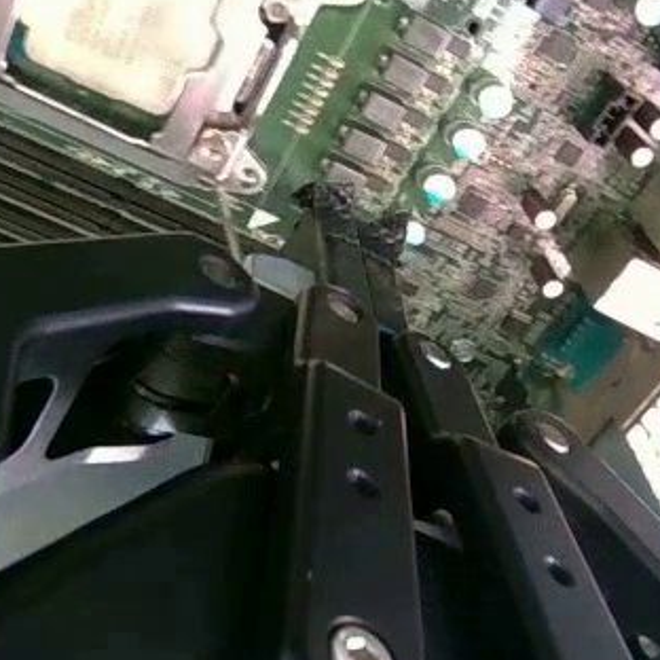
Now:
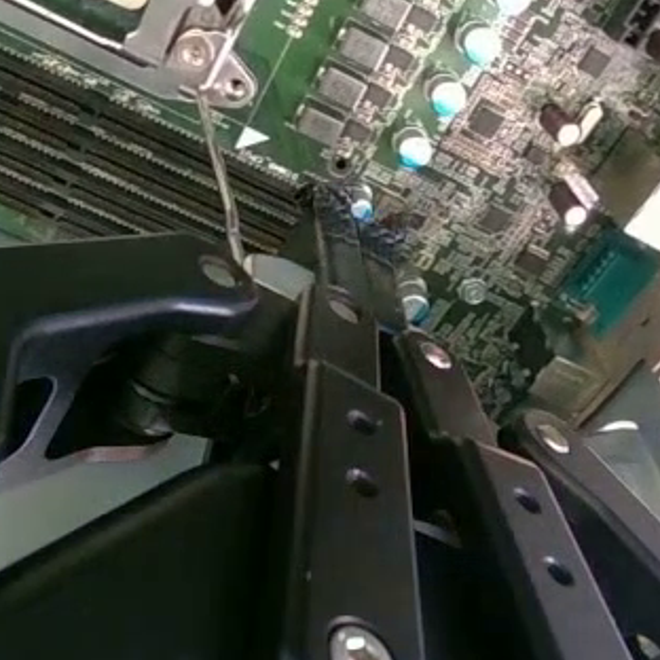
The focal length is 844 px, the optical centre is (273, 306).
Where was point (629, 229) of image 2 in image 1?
[598, 306]
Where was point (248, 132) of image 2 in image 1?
[260, 214]
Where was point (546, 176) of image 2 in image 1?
[527, 251]
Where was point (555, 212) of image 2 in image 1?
[535, 283]
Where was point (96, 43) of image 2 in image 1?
[125, 142]
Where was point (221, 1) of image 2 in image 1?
[237, 106]
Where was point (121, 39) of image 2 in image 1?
[148, 138]
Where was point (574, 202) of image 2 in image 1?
[551, 275]
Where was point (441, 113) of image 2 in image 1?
[432, 199]
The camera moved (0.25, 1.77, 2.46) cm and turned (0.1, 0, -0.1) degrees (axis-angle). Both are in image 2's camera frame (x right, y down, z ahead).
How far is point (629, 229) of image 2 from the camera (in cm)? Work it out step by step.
Same point in image 1: (598, 306)
Lens distortion: small
Corrected for the turn = (598, 306) rotated by (-0.1, 0, 0.1) degrees = (598, 308)
Parallax in y = 308 − 229 = 79 px
Pixels from centre = 308 − 306 = 2 px
Depth = (focal length × move down − pixels from centre × move ahead) ÷ parallax = (844 × 1.77 − 2 × 2.46) ÷ 79 = (1493.88 − 4.92) ÷ 79 = 1488.96 ÷ 79 = 18.8 cm
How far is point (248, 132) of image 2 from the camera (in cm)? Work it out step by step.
Same point in image 1: (260, 214)
Lens distortion: small
Corrected for the turn = (260, 214) rotated by (-0.1, 0, 0.1) degrees = (260, 215)
Parallax in y = 215 − 132 = 83 px
Pixels from centre = 215 − 306 = -91 px
Depth = (focal length × move down − pixels from centre × move ahead) ÷ parallax = (844 × 1.77 − (-91) × 2.46) ÷ 83 = (1493.88 − (-223.86)) ÷ 83 = 1717.74 ÷ 83 = 20.7 cm
